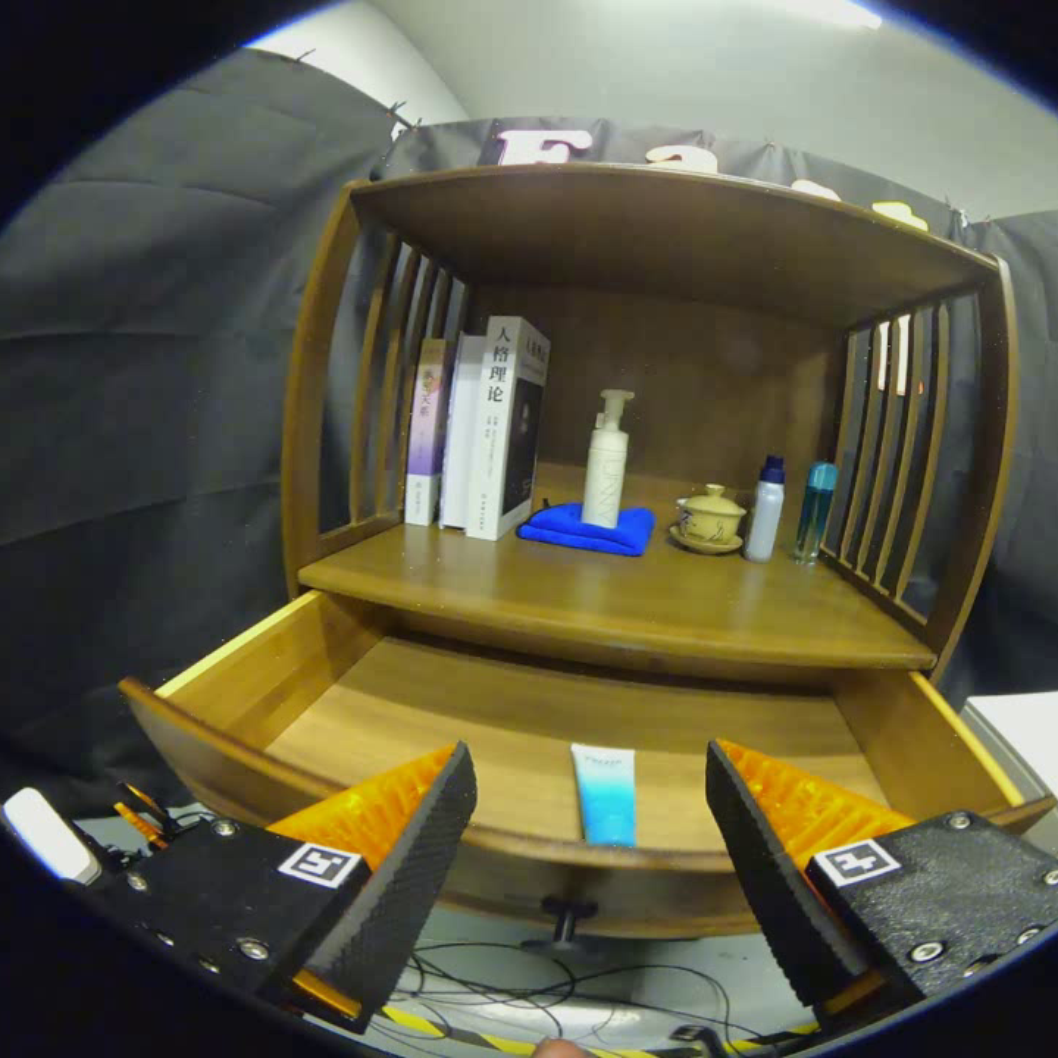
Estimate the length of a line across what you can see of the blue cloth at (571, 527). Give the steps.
Physical size ≈ 14.2 cm
Edge pixels: (524, 524), (651, 532)
Apparent size = √((651 − 524)² + (532 − 524)²) = 127 px
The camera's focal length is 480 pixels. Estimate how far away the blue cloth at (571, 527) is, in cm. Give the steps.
Depth = focal length × physical size ÷ apparent size = 480 × 14.2 ÷ 127 = 53.7 cm
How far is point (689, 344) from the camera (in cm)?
57.8
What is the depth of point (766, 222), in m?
0.279
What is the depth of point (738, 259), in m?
0.375
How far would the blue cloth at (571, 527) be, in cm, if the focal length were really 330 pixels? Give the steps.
Depth = focal length × physical size ÷ apparent size = 330 × 14.2 ÷ 127 = 36.9 cm
